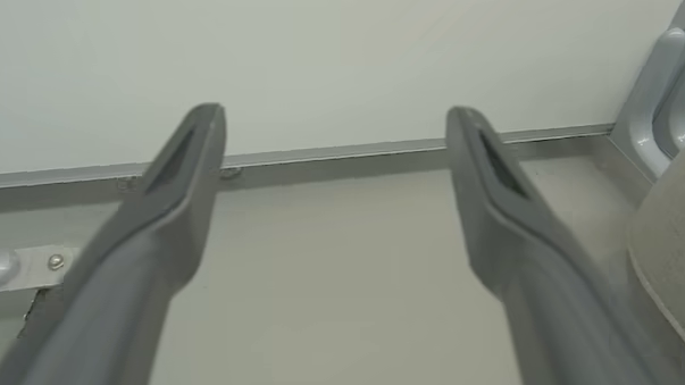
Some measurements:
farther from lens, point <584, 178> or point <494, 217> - point <584, 178>
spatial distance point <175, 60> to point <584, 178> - 61.1 centimeters
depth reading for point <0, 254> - 51.2 centimeters
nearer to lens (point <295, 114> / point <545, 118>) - point <295, 114>
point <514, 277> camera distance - 8.3 centimeters
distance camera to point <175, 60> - 54.3 centimeters
